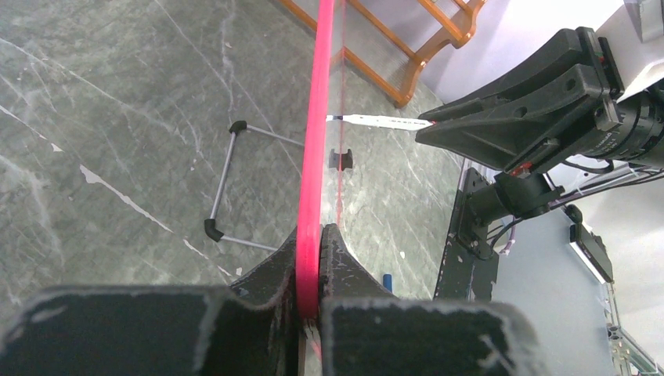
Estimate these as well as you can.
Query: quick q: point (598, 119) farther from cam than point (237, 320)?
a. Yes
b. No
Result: a
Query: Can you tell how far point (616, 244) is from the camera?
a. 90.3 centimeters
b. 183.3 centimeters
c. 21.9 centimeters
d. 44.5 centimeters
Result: a
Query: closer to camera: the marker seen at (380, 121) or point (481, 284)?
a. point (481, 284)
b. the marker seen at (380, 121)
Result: b
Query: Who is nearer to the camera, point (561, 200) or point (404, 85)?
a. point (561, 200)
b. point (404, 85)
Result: a
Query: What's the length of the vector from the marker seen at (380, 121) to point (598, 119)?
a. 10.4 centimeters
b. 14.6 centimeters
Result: b
